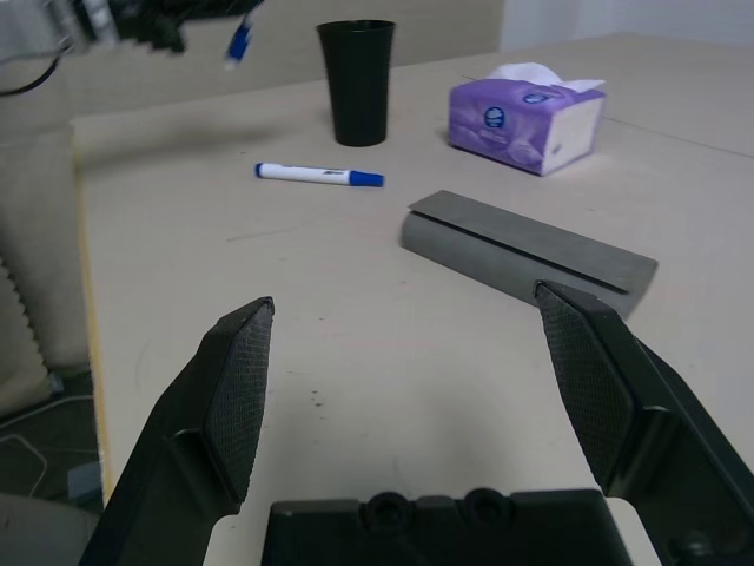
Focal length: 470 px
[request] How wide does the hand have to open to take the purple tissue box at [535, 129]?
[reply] 7.9 centimetres
